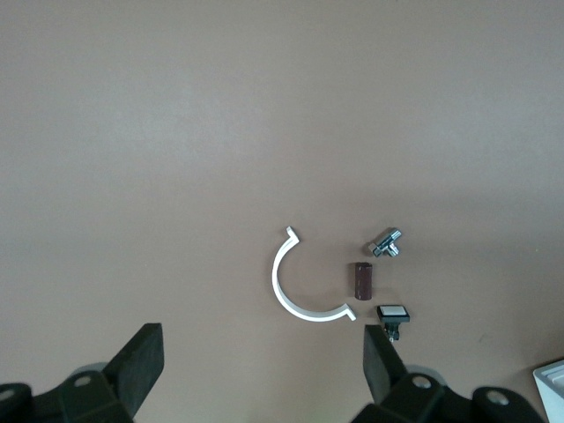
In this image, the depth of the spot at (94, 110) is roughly 57.3 centimeters.
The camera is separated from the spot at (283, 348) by 63.6 centimeters.
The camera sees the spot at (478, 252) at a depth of 59.9 centimeters.
